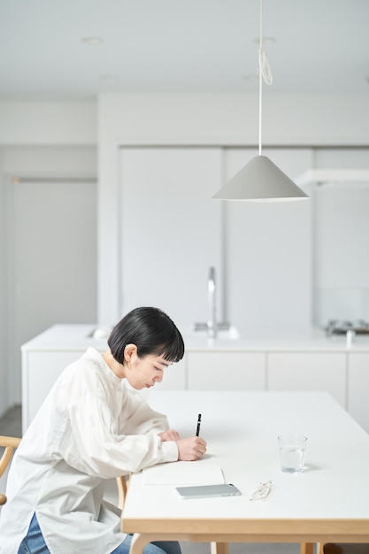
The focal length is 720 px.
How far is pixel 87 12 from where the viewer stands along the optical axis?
3418 millimetres

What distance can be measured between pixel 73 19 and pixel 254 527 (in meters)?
2.75

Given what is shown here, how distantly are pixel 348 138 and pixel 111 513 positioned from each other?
13.1 feet

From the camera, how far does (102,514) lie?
200cm

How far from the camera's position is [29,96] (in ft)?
17.7

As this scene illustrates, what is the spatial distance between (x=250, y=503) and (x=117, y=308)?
148 inches

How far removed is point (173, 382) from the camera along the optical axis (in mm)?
3906

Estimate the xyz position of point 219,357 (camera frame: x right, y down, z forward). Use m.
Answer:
(0.19, 0.44, 3.90)

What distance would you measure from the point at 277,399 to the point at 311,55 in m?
2.26

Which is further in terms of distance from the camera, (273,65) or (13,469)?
(273,65)

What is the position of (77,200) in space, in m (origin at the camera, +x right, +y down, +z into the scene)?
(-0.92, -0.65, 6.11)

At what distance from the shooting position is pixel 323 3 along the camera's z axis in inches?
128

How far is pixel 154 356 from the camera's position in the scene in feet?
6.57

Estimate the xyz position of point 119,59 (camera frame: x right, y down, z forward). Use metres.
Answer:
(-0.39, -1.31, 4.33)

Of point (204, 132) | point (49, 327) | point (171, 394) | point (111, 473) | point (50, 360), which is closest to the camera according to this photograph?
point (111, 473)

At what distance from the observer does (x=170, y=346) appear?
6.57 ft

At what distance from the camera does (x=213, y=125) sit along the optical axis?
529cm

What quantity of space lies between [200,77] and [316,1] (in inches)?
63.3

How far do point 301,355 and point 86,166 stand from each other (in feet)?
9.27

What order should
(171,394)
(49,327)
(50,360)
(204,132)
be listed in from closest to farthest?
(171,394), (50,360), (204,132), (49,327)

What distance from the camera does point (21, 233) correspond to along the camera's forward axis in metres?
6.12

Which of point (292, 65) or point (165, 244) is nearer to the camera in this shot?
point (292, 65)
